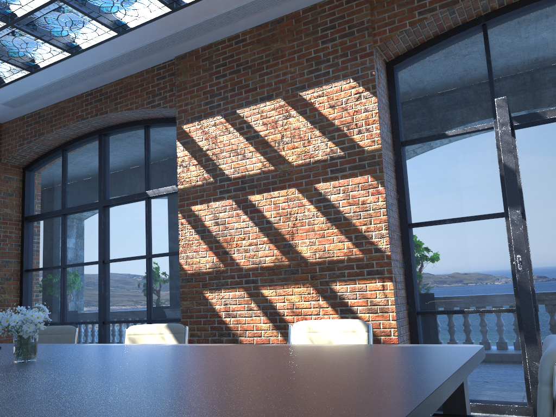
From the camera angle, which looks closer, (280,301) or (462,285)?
(462,285)

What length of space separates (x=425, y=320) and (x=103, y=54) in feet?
15.2

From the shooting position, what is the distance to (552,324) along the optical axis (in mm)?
6892

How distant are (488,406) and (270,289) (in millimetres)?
2205

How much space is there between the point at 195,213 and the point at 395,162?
223 cm

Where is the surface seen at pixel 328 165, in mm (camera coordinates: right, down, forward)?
(488, -595, 4627)

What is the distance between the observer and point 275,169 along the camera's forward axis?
493cm

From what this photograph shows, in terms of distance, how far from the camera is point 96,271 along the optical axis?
22.3 feet

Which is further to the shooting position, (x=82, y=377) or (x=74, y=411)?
(x=82, y=377)

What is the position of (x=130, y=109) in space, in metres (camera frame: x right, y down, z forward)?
(-1.88, -1.51, 6.13)

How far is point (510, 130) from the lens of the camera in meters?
3.53

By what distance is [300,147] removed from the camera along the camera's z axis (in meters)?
4.80

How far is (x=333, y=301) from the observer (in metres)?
4.47

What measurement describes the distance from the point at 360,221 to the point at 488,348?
157 centimetres

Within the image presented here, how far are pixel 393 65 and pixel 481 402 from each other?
326 centimetres

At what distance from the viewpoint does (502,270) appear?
13.8ft

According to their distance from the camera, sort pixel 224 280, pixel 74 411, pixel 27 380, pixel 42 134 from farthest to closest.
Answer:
pixel 42 134 > pixel 224 280 > pixel 27 380 > pixel 74 411

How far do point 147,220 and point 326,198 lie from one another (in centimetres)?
281

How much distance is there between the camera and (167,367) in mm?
2026

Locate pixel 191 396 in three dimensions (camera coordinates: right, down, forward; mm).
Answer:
(-249, 484, 1382)

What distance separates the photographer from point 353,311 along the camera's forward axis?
4.36 metres

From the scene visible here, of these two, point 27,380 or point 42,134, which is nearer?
point 27,380

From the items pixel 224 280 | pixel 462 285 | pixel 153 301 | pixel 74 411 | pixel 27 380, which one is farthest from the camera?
pixel 153 301
